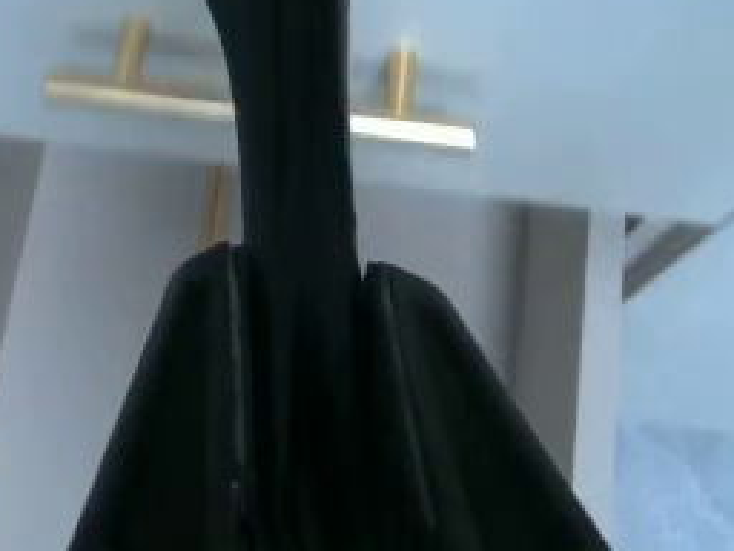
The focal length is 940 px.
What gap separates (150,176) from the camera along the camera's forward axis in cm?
61.4

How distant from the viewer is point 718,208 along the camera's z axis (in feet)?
1.550

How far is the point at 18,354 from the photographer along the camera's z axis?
1.871 feet

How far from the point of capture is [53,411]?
56.6 centimetres

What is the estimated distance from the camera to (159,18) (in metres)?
0.326

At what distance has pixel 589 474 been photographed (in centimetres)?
44.8

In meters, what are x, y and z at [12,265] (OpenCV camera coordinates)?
(-0.224, -0.007, 0.570)

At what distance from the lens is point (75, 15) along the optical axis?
32.4 centimetres

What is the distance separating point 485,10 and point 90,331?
1.186ft

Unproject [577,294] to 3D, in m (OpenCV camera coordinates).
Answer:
(0.103, 0.010, 0.491)

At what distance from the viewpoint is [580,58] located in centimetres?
34.6

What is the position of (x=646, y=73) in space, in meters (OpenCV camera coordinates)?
(0.098, -0.072, 0.354)

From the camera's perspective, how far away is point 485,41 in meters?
0.335
